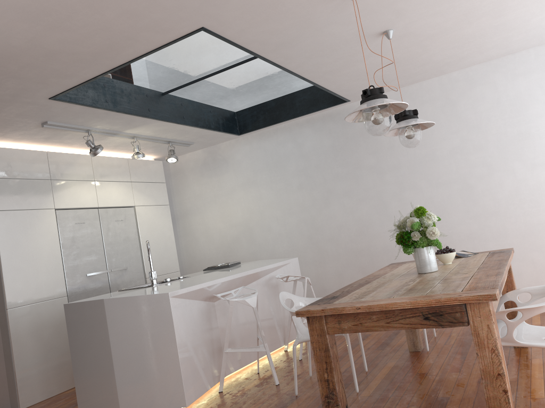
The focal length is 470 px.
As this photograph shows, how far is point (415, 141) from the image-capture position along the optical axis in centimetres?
341

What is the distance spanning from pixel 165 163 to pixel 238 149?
1.26m

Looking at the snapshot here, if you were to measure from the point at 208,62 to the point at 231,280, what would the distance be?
1979 mm

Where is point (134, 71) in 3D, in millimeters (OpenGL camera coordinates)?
(-1232, 1184, -4227)

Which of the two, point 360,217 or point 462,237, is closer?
point 462,237

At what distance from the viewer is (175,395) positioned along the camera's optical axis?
336cm

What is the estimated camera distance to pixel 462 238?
16.1 feet

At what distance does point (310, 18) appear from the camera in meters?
3.10

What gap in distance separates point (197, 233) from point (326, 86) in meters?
2.94

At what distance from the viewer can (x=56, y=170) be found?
5.02m

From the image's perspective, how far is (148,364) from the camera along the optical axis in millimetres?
3415

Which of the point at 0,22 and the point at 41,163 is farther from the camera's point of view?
the point at 41,163

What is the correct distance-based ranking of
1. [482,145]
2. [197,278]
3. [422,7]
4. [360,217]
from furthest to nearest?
[360,217] > [482,145] > [197,278] > [422,7]

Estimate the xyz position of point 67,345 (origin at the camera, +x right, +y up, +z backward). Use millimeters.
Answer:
(-2063, -1426, -4745)

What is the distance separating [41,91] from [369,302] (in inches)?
112

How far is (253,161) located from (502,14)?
3.32 meters

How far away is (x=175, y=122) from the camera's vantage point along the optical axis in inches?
196

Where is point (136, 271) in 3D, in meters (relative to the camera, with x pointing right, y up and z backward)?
(-1.65, -0.82, -5.74)

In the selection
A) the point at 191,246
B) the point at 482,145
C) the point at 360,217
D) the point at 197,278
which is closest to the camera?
the point at 197,278

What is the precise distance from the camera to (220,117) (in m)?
5.71

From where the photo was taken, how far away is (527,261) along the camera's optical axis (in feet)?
15.1

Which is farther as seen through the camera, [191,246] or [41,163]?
[191,246]

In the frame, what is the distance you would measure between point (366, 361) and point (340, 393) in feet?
5.07
